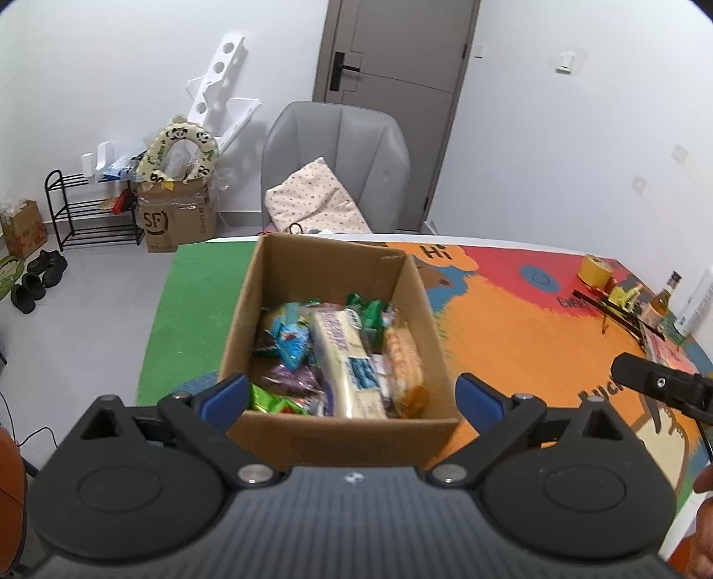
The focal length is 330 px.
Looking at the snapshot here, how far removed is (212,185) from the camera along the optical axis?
1.489 meters

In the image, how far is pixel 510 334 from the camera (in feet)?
1.384

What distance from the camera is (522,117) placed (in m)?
1.218

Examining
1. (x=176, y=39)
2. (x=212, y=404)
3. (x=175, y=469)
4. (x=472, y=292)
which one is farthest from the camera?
(x=176, y=39)

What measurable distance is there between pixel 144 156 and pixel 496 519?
1.731 metres

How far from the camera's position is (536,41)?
99.0 cm

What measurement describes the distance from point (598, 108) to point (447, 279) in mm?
1046

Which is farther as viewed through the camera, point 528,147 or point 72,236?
point 72,236

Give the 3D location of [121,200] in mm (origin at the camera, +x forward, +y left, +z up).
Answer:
(1467, 1285, 544)

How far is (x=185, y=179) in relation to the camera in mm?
1408

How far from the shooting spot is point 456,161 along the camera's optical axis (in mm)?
1800

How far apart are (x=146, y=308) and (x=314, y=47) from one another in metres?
1.559

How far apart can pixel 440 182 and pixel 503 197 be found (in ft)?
2.139

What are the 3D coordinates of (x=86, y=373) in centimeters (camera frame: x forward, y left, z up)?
(97.4, 105.0, -30.0)

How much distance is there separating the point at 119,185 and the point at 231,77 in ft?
2.992

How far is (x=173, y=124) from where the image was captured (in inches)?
46.59

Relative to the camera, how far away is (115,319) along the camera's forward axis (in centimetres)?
121.9

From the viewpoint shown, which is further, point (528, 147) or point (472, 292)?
point (528, 147)

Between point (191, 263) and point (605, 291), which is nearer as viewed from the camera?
point (191, 263)

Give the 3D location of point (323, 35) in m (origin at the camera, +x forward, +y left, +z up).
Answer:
(1.340, 0.150, 1.386)

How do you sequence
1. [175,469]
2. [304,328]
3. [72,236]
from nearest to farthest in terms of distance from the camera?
[175,469], [304,328], [72,236]

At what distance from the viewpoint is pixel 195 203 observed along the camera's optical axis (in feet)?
4.830

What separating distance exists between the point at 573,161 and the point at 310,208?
3.301ft
